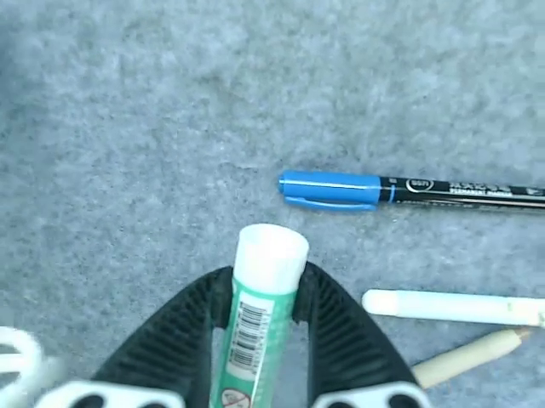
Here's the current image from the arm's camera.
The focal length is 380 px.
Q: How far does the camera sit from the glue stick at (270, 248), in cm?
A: 11.8 centimetres or so.
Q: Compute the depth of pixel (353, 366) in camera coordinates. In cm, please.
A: Pixel (353, 366) sits about 8.4 centimetres away.
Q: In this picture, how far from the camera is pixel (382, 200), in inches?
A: That's 6.0 inches.
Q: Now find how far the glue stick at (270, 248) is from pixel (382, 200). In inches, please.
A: approx 2.3 inches
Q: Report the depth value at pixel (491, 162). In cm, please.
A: Maybe 15.3 centimetres.
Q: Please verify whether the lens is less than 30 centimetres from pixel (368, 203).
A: Yes
